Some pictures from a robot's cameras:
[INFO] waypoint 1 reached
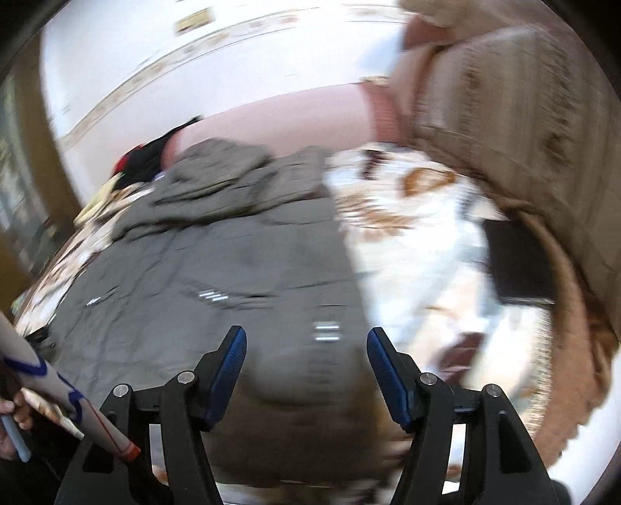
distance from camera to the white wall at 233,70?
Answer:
0.674 m
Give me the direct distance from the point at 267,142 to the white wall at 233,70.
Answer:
0.466 m
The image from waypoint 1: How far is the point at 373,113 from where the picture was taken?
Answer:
0.574 m
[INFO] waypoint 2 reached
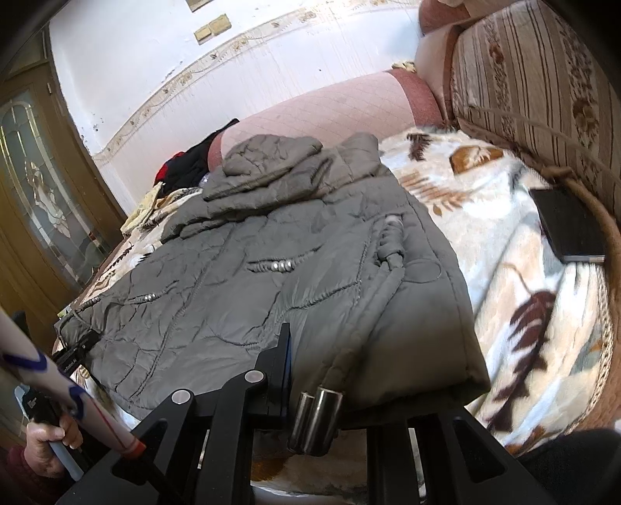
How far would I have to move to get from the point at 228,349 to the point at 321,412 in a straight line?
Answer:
0.132 m
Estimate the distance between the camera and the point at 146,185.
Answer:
1.121 m
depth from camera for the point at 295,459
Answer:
0.132 m
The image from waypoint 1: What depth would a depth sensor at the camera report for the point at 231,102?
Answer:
0.771 m
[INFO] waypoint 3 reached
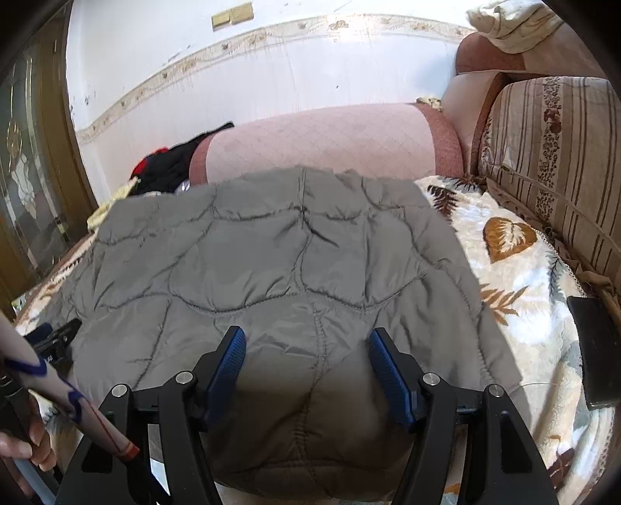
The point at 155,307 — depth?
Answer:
0.138 m
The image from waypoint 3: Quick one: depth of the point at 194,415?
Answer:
0.058 m
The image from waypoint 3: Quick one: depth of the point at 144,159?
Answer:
0.786 m
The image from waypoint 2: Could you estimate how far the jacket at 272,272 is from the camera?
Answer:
0.240 m
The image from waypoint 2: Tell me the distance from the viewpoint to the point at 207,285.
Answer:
0.269 m
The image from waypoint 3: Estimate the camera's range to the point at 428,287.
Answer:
0.137 m
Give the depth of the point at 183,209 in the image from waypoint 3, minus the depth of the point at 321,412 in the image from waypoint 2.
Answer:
0.167 m
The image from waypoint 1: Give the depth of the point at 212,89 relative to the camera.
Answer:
0.720 m
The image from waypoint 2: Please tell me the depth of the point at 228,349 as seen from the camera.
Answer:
0.172 m
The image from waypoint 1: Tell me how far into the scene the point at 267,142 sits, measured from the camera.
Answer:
0.619 m
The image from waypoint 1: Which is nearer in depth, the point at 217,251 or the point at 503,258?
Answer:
The point at 503,258
